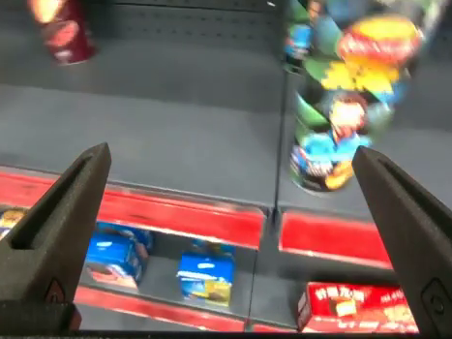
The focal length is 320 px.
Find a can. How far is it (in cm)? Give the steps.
Position in the image: (59, 35)
Edges: (41, 30), (82, 15)
Span in pixels = √((82 − 41)² + (30 − 15)²) = 44 px
True span ≈ 5.8 cm
Distance = focal length × true span / span in pixels = 320 × 5.8 / 44 = 42.2 cm
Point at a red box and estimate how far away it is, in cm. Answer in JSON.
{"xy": [343, 308], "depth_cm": 49.6}
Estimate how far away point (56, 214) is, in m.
0.089
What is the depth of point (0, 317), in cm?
6.0
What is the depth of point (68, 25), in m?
0.437
